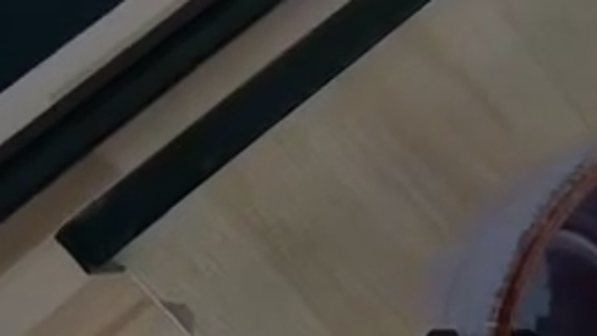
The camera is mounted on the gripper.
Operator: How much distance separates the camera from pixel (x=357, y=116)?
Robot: About 19.3 centimeters
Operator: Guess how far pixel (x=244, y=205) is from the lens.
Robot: About 18.9 centimeters
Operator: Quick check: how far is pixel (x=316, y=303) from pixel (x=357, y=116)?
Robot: About 4.9 centimeters
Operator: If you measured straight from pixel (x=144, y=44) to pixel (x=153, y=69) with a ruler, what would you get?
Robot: About 1.1 centimeters
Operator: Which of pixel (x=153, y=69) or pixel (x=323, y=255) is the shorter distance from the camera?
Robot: Pixel (x=323, y=255)
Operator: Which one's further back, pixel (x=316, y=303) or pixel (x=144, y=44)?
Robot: Pixel (x=144, y=44)
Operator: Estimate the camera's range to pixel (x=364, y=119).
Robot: About 19.3 centimeters
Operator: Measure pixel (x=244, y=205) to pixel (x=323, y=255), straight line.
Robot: About 2.3 centimeters
